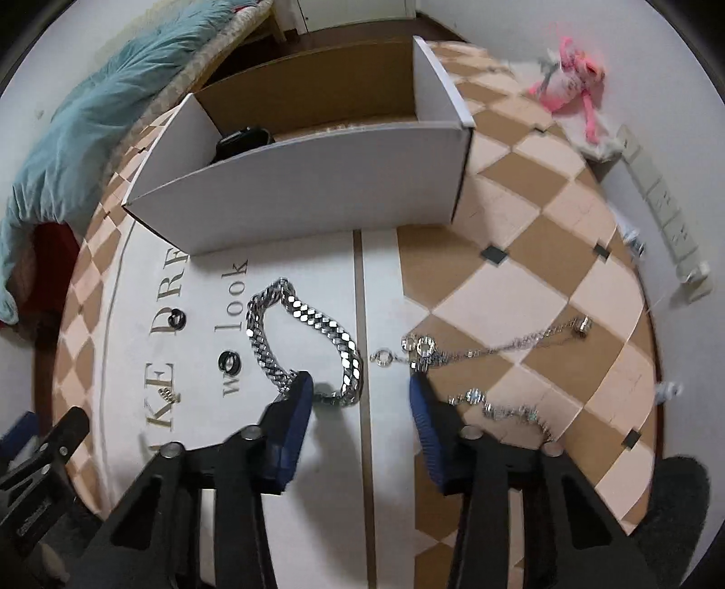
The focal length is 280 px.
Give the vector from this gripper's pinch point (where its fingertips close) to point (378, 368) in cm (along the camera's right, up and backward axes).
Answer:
(0.7, 0.7, -0.3)

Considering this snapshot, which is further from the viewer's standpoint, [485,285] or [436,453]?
[485,285]

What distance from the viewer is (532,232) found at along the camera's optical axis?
141 mm

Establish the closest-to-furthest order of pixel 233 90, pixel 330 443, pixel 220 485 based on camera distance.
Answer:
pixel 220 485
pixel 330 443
pixel 233 90

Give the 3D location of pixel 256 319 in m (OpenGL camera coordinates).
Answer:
(-0.058, -0.006, -0.149)

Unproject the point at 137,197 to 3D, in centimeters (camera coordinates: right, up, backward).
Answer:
(-11.8, 5.8, -10.4)

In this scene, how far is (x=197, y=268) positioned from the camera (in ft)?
0.550

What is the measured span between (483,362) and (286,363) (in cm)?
9.9

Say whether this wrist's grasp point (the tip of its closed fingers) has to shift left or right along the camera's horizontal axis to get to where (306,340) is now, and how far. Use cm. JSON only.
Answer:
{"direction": "left", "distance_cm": 2.9}

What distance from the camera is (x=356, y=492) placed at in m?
0.115

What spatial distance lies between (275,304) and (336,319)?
0.120 ft

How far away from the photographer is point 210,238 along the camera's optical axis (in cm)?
15.2

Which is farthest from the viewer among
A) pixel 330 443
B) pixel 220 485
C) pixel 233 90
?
pixel 233 90

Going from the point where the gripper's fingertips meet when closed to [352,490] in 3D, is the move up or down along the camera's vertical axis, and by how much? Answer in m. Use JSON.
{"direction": "down", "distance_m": 0.052}

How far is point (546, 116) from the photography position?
6.73 inches

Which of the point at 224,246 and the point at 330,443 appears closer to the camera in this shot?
the point at 330,443

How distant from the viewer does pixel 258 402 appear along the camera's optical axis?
0.443 ft

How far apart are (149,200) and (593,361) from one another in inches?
10.05

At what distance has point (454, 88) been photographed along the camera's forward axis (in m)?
0.092

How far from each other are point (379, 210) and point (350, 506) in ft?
0.496

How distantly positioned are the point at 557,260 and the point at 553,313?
3.4 cm

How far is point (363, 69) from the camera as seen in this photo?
145 mm

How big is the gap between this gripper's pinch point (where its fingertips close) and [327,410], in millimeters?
22

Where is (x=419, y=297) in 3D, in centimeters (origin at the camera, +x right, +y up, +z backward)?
(3.0, 0.5, -14.0)

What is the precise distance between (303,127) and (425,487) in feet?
0.860

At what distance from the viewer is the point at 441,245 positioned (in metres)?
0.146

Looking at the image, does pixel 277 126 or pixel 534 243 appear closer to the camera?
pixel 534 243
